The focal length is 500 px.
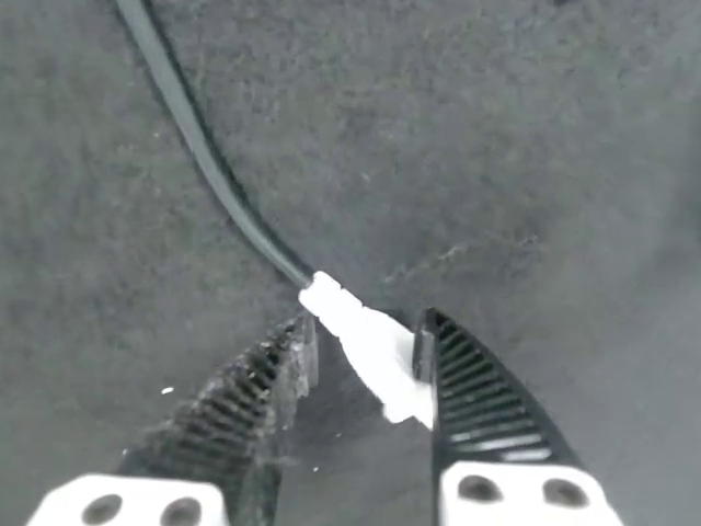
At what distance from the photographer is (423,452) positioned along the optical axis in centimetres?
17.0

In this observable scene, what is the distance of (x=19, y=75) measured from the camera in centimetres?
9.2

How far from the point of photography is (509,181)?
0.124 metres

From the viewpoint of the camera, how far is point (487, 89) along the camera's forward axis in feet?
0.365

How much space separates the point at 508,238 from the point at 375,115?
0.169 ft

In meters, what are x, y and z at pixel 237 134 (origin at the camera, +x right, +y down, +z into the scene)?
(-0.022, -0.026, 0.105)

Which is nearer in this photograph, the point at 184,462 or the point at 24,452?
the point at 184,462

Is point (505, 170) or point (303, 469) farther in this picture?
point (303, 469)

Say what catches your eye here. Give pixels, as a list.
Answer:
- small white plug (372,351)

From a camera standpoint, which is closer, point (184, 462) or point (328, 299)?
point (184, 462)

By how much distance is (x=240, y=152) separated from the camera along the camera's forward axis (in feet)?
0.350

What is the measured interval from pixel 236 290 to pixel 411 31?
0.071 m

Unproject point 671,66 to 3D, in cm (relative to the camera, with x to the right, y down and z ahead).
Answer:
(7.8, -4.5, 11.8)

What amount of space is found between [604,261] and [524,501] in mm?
93

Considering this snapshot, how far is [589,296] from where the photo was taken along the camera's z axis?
5.92 inches

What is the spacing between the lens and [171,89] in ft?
0.318

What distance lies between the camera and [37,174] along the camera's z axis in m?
0.101
